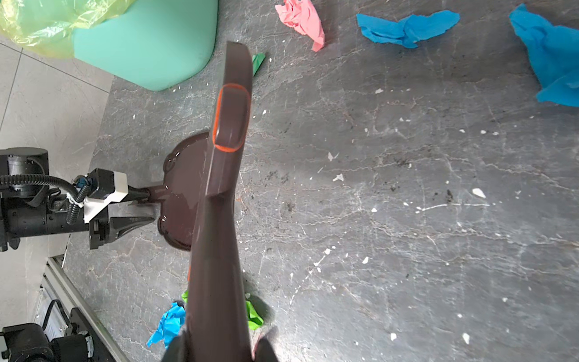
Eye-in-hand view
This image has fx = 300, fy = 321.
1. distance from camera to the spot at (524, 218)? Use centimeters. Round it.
roughly 26 cm
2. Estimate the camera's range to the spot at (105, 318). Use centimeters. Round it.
roughly 49 cm
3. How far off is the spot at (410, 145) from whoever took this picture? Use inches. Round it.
roughly 12 in
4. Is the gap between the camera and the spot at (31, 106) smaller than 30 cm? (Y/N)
N
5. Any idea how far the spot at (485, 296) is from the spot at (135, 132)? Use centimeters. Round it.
roughly 56 cm
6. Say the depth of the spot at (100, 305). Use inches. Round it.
roughly 20 in
